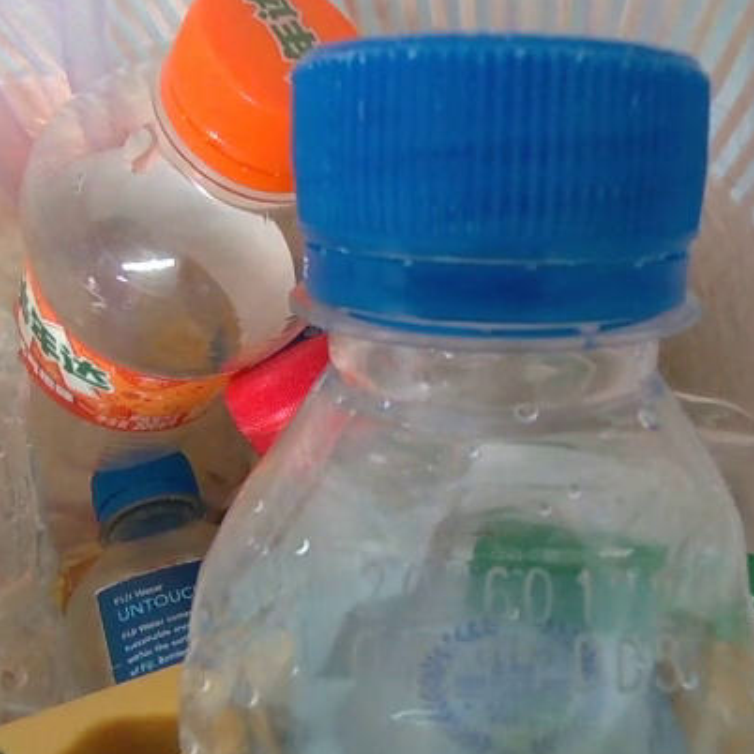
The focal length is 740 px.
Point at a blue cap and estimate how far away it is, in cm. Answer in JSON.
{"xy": [499, 184], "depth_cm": 5.7}
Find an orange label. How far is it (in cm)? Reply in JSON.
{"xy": [111, 396], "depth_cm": 15.7}
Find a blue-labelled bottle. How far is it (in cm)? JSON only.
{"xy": [479, 636], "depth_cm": 5.9}
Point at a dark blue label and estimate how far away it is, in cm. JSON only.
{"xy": [145, 608], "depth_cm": 17.7}
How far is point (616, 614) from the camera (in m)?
0.062
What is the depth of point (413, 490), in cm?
6.5
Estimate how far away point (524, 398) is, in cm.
6.6
